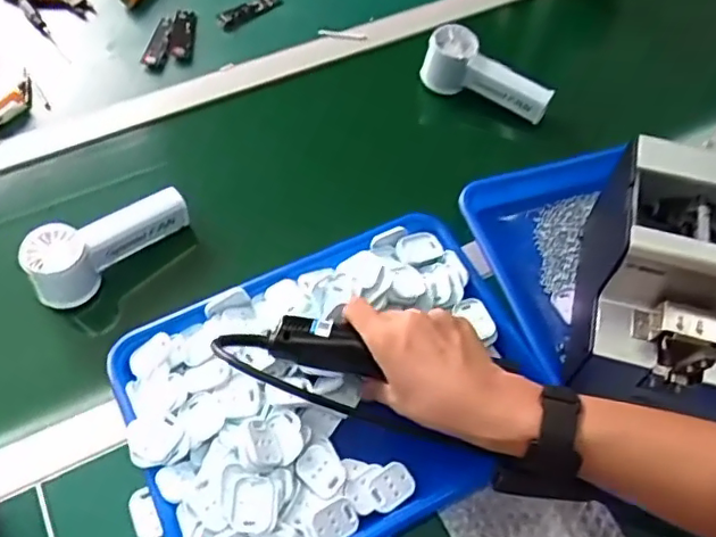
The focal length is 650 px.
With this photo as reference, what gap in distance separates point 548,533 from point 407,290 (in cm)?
22.9

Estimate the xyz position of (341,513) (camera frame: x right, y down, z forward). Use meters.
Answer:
(-0.013, 0.189, 0.499)

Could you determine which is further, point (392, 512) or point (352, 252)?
point (352, 252)

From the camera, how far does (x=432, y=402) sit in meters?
0.463

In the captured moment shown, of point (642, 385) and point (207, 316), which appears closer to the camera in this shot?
point (642, 385)

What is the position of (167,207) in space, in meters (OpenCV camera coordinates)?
(-0.182, -0.058, 0.619)

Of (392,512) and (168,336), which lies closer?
(392,512)

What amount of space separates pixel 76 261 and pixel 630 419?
0.469m

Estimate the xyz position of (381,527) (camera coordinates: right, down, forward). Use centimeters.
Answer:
(1.8, 19.7, 49.2)

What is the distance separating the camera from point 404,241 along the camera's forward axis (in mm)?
634

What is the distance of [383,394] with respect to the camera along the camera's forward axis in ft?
1.724

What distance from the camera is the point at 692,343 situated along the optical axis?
0.489 m

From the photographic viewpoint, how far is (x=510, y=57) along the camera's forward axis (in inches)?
42.30

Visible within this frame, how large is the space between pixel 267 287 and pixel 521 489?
0.276 metres

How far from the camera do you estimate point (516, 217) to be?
0.679 m

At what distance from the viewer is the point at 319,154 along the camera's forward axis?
36.38 inches

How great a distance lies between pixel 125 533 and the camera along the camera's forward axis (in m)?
0.506

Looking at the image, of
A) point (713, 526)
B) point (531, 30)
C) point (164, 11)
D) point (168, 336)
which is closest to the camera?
point (713, 526)

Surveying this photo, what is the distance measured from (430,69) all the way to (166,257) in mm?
373

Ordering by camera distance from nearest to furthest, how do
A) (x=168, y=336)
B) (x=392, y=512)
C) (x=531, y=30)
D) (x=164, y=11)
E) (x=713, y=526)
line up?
(x=713, y=526)
(x=392, y=512)
(x=168, y=336)
(x=164, y=11)
(x=531, y=30)

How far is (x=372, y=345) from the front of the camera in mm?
488

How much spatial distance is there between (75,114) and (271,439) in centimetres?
50.3

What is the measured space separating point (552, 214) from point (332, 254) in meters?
0.242
